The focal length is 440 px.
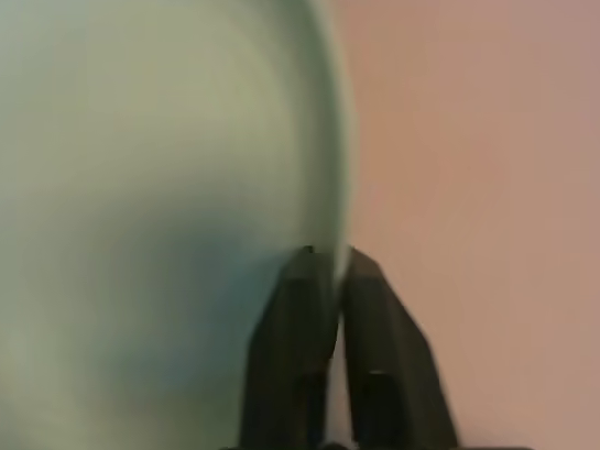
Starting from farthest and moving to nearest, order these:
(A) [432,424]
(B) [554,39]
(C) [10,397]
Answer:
(B) [554,39], (C) [10,397], (A) [432,424]

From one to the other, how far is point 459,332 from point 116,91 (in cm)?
14.9

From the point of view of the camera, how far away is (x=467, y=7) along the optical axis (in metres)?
0.18

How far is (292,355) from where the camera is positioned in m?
0.08

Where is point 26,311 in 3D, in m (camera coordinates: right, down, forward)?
(-0.092, 0.029, 0.142)

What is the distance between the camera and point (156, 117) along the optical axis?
15.2cm

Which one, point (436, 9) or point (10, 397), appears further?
point (436, 9)

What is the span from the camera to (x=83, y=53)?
0.16 m

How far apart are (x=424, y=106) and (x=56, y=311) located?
0.503ft

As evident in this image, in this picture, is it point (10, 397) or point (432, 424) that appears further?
point (10, 397)

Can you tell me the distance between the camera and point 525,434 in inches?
5.57

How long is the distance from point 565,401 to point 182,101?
16.5cm

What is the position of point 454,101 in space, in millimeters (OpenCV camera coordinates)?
(60, -48, 172)

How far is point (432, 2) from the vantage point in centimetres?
18.1

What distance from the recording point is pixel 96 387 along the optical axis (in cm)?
13.5

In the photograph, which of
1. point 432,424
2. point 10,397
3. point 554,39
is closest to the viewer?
point 432,424

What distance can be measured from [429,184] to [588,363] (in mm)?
81

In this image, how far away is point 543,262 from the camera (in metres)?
0.15

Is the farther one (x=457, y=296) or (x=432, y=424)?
(x=457, y=296)

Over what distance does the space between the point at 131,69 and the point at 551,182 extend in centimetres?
15.8

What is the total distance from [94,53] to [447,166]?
0.14 metres

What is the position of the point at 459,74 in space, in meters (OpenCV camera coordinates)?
(0.063, -0.060, 0.174)

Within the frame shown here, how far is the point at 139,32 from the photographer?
153mm
